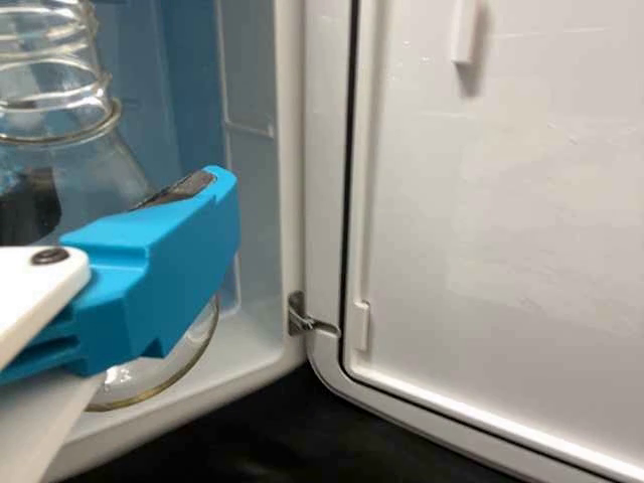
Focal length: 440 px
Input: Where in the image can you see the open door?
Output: (483, 201)
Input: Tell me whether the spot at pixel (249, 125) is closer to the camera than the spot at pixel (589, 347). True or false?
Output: False
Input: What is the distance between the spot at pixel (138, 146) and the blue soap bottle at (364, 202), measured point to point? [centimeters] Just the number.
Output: Can't see any blue soap bottle
